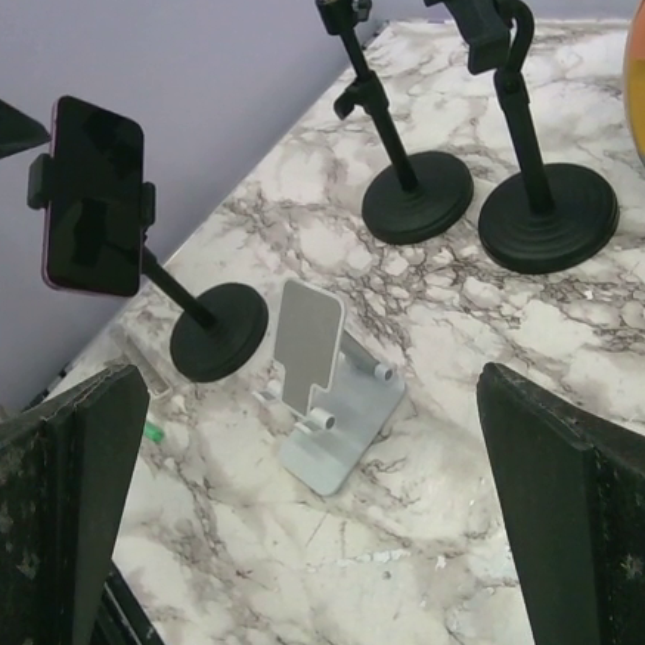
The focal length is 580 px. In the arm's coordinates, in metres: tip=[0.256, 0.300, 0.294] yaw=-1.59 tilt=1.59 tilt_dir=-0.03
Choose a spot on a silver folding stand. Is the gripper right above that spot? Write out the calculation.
Silver folding stand: pixel (360, 387)
Where the gripper would land: (523, 618)
Offset right in the image ≈ -0.088 m
Offset up in the image ≈ 0.175 m
Image right, in the arm's axes = (cos(yaw), sin(yaw)) = (cos(-1.59), sin(-1.59)) = (-0.019, -1.000)
Image up, in the arm's axes = (-sin(yaw), cos(yaw)) = (1.000, -0.019)
Move = offset right × image right + offset up × image up = -0.088 × (-0.019, -1.000) + 0.175 × (1.000, -0.019) = (0.177, 0.085) m
Goal = tip + move = (0.256, 0.300) + (0.177, 0.085) = (0.433, 0.385) m
Distance to move = √(0.177² + 0.085²) = 0.196 m
Lined up (within 0.02 m)? 0.196 ≥ 0.02, so no
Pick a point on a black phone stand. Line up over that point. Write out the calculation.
Black phone stand: pixel (551, 217)
Where the gripper would land: (523, 618)
Offset right in the image ≈ 0.091 m
Offset up in the image ≈ 0.279 m
Image right, in the arm's axes = (cos(yaw), sin(yaw)) = (cos(-1.59), sin(-1.59)) = (-0.019, -1.000)
Image up, in the arm's axes = (-sin(yaw), cos(yaw)) = (1.000, -0.019)
Move = offset right × image right + offset up × image up = 0.091 × (-0.019, -1.000) + 0.279 × (1.000, -0.019) = (0.277, -0.096) m
Goal = tip + move = (0.256, 0.300) + (0.277, -0.096) = (0.533, 0.204) m
Distance to move = √(0.277² + (-0.096)²) = 0.293 m
Lined up before moving (within 0.02 m)? 0.293 ≥ 0.02, so no
